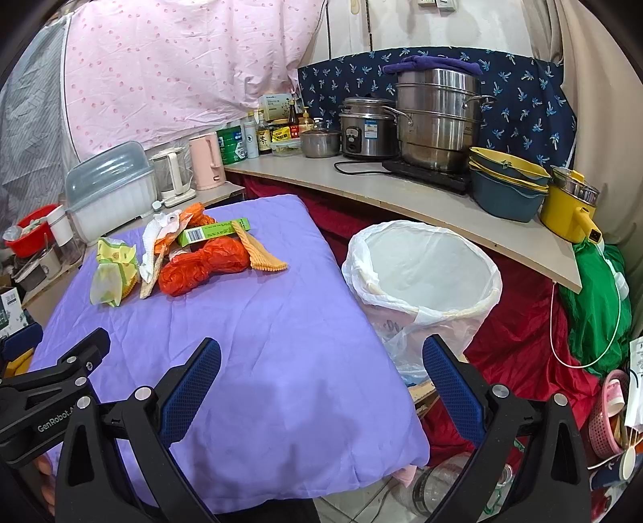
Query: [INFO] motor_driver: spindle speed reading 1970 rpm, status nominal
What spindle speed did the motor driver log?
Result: 1970 rpm
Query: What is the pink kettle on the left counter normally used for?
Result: Boiling water
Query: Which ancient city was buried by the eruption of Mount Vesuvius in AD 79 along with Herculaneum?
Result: Pompeii was buried along with Herculaneum.
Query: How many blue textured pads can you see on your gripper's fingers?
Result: There are two blue textured pads.
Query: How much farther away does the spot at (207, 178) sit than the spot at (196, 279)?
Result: 57.6cm
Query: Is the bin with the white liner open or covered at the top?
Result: Open
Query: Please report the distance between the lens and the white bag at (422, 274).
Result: 51.5cm
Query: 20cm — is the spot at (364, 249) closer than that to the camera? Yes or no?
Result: No
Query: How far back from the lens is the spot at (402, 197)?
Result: 57.5cm
